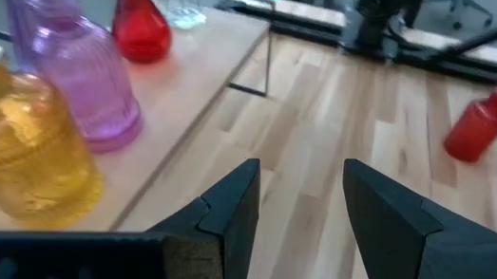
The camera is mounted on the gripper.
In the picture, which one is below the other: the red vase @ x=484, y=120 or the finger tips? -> the finger tips
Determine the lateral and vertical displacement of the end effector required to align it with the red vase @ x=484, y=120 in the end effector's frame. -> 28.9 centimeters to the right, 9.9 centimeters down
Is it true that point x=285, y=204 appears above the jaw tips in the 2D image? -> no
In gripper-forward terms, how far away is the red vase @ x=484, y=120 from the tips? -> 32.3 centimeters
